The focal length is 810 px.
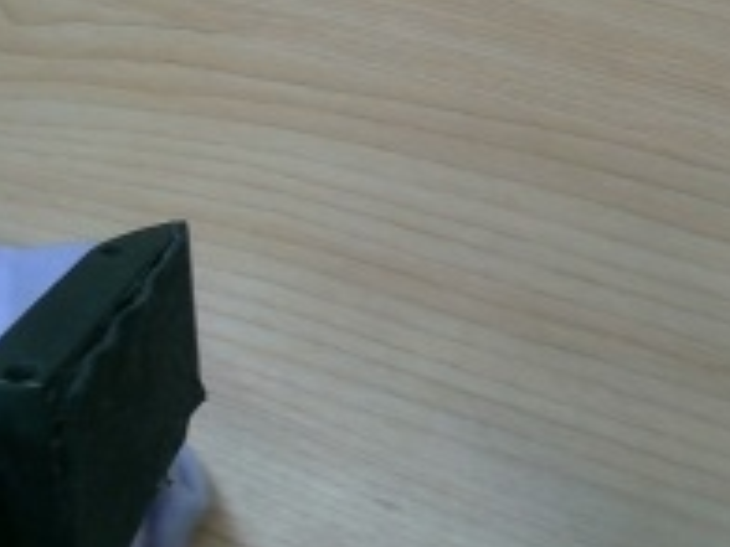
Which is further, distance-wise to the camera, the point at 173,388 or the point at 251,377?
the point at 251,377

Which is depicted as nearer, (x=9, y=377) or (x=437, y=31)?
(x=9, y=377)

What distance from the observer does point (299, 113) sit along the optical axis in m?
0.193

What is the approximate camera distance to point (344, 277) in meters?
0.165

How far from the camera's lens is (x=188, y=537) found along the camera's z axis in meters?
0.140

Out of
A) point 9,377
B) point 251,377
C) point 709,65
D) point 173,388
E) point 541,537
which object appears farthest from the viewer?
point 709,65

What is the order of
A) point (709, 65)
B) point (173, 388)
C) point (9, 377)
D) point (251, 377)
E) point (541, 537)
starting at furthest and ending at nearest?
point (709, 65) > point (251, 377) > point (541, 537) > point (173, 388) > point (9, 377)

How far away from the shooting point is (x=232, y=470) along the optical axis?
145 mm

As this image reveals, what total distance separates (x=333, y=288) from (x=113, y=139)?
0.070 metres

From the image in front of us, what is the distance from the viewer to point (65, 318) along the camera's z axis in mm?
76

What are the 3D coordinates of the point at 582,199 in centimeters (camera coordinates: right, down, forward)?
(4.6, -1.6, 16.9)

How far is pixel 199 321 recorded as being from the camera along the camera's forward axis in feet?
0.536

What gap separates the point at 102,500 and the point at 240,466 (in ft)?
0.238

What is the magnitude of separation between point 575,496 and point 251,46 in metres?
0.136

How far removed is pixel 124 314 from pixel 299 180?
0.344ft

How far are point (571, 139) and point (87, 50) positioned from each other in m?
0.128

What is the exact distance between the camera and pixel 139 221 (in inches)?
7.06

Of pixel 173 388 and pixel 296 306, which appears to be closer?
pixel 173 388

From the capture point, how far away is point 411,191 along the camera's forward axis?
0.576 ft

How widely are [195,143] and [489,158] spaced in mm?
69

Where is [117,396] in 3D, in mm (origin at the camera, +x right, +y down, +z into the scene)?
(-23, 11, 77)

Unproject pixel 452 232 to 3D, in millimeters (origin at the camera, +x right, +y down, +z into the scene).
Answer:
(19, -9, 169)

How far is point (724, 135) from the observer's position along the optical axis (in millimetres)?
175
